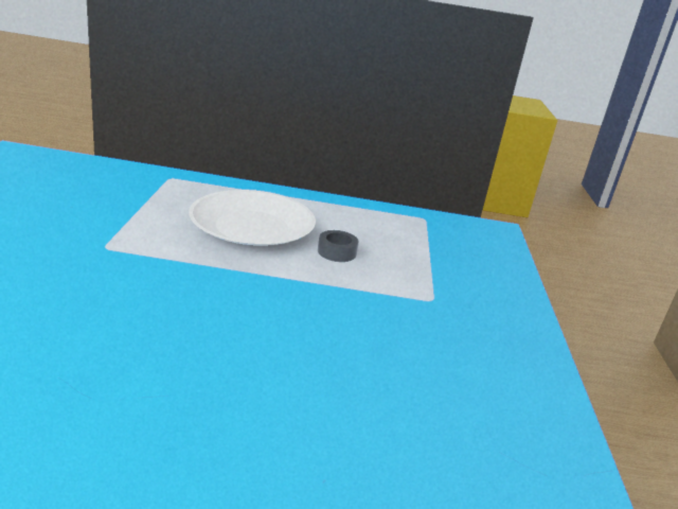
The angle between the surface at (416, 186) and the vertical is 0 degrees.
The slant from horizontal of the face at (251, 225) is 0 degrees.
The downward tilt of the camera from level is 28 degrees.
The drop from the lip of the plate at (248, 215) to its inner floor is 0.016 metres.
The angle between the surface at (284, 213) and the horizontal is 24 degrees.
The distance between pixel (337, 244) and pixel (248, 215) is 0.129 metres.
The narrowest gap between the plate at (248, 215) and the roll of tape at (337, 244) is 0.013 metres.
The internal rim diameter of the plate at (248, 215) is 0.148 metres.
